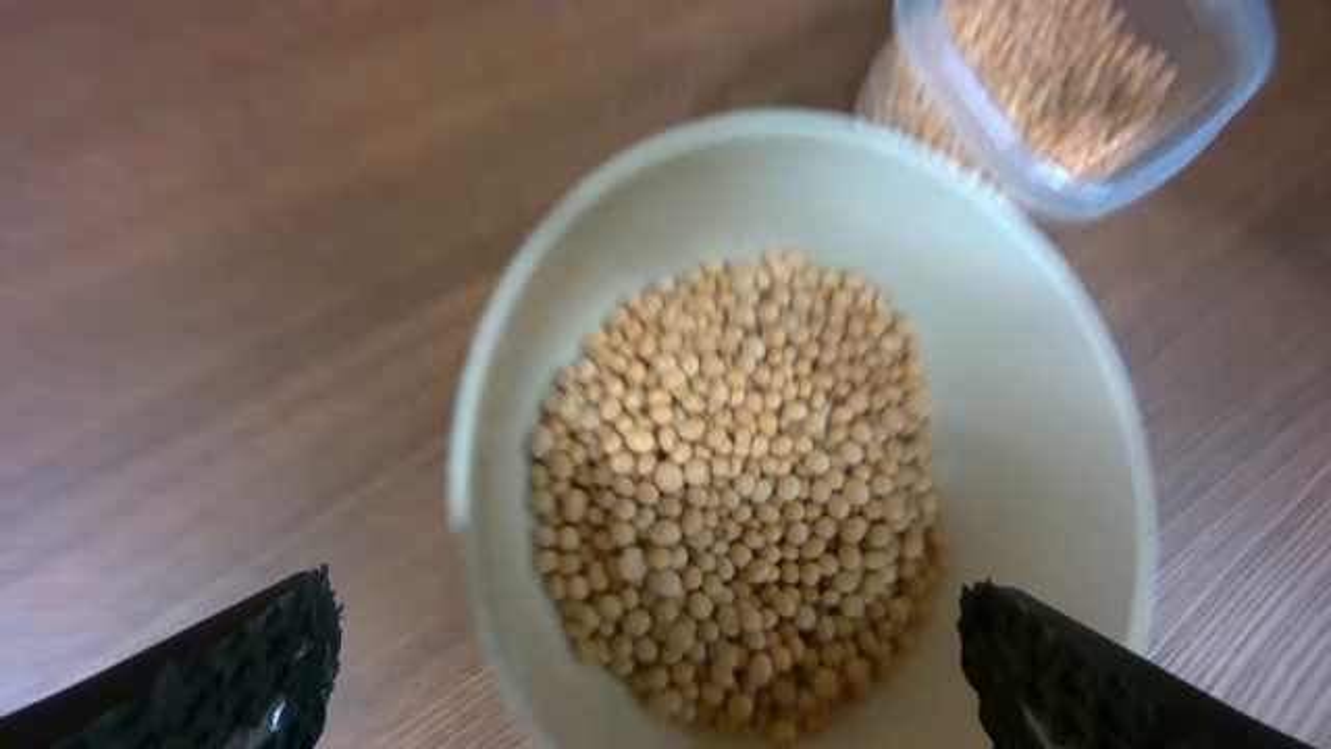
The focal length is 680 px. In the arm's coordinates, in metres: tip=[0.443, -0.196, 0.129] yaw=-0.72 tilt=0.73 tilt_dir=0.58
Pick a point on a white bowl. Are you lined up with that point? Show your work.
White bowl: at (755, 179)
Where the gripper would land if lowered vertically: (583, 580)
Error right in the image ≈ 0.036 m
Error up in the image ≈ 0.102 m
Image right, in the arm's axes = (cos(yaw), sin(yaw)) = (cos(-0.72), sin(-0.72)) = (0.752, -0.659)
Image up, in the arm's axes = (-sin(yaw), cos(yaw)) = (0.659, 0.752)
Move = error right × image right + error up × image up = 0.036 × (0.752, -0.659) + 0.102 × (0.659, 0.752) = (0.094, 0.053) m
New position = tip + move = (0.443, -0.196) + (0.094, 0.053) = (0.537, -0.143) m
Distance to move = √(0.094² + 0.053²) = 0.108 m
Lined up (within 0.02 m)? 0.108 ≥ 0.02, so no
